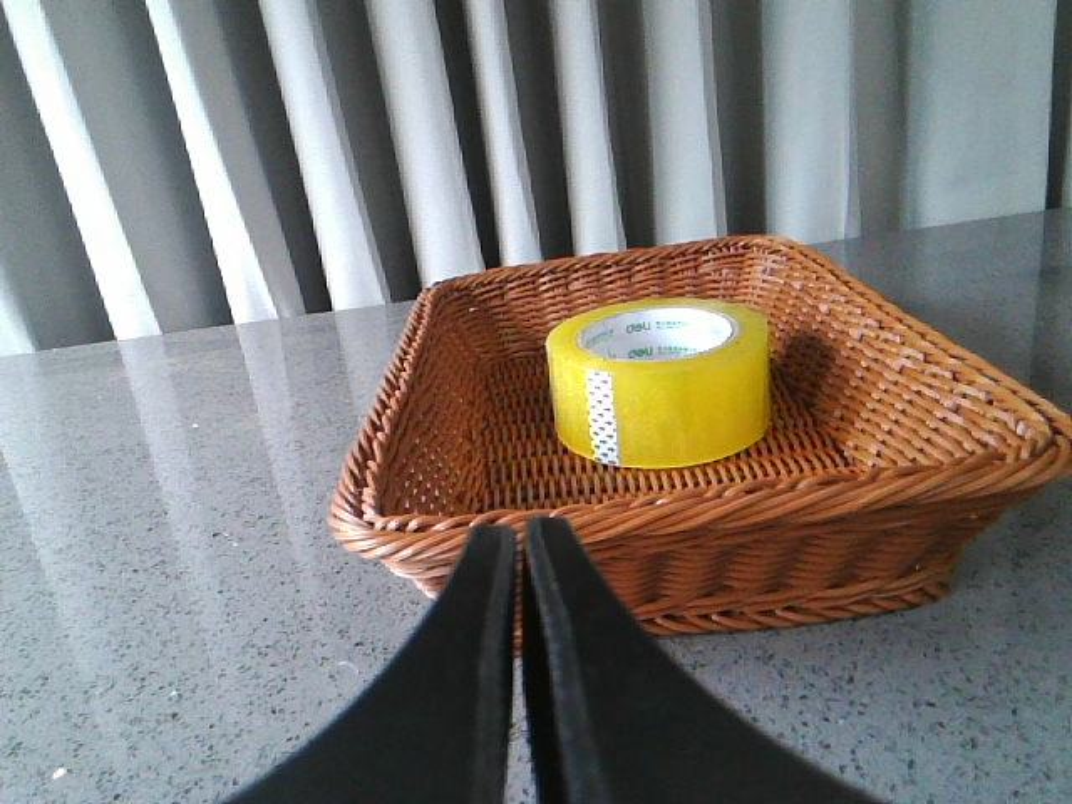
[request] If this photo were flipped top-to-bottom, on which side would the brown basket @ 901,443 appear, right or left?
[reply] right
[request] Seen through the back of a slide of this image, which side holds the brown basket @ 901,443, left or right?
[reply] left
